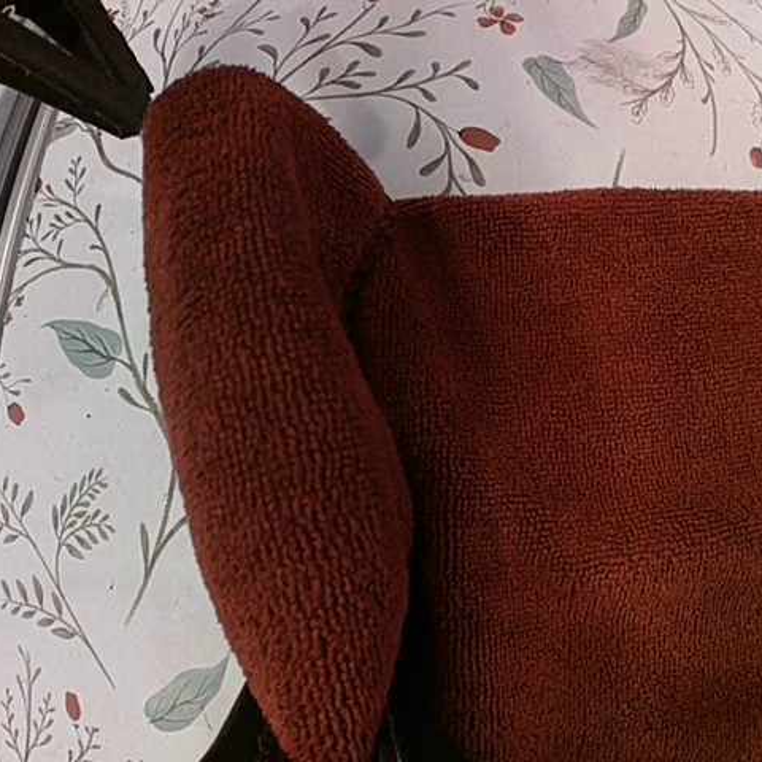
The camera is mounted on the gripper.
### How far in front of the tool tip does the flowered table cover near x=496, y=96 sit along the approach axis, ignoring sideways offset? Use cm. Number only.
9

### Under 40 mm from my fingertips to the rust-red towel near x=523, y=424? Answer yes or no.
No

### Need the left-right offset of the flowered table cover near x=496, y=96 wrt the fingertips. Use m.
right by 0.05

